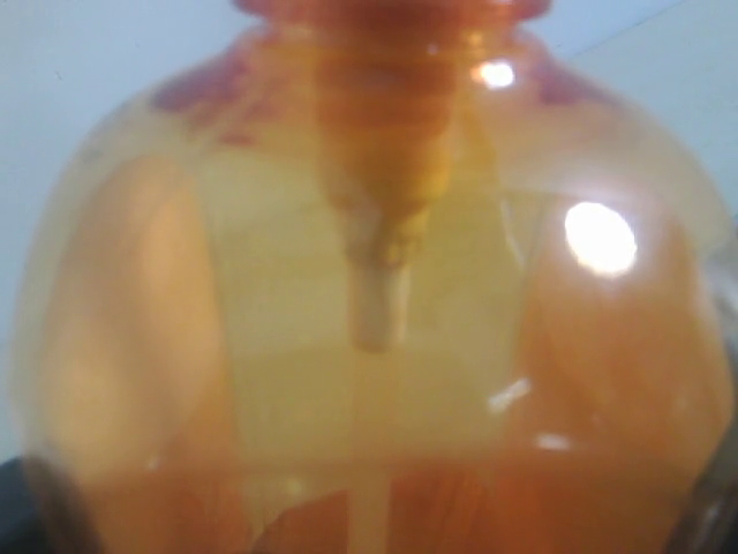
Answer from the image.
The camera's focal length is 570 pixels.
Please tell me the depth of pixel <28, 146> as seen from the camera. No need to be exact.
Approx. 436 millimeters
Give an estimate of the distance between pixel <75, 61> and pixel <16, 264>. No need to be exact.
Approx. 181 millimeters
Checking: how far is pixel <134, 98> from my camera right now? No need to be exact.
Approx. 436 millimeters
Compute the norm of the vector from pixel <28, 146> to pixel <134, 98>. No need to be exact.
Approx. 88 millimeters
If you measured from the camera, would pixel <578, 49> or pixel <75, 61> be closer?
Pixel <75, 61>
